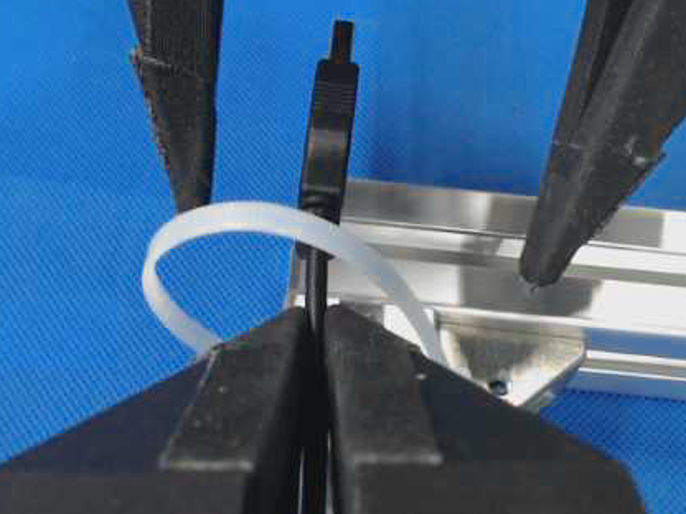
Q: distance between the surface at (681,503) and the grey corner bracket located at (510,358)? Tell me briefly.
Around 0.049 m.
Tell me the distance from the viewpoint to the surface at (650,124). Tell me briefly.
Roughly 0.140 m from the viewpoint.
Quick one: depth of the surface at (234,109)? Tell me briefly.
The depth is 0.261 m.
